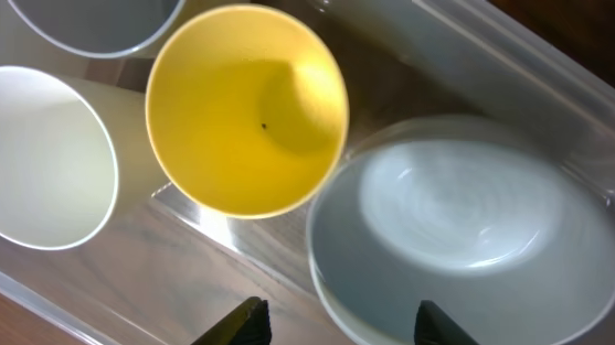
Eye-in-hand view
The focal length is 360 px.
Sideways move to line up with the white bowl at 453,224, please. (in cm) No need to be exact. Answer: Looks like 7 centimeters right.
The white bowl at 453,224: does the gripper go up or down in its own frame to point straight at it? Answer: It's down in the gripper's frame.
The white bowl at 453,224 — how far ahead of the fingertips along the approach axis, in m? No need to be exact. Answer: 0.12 meters from the fingertips.
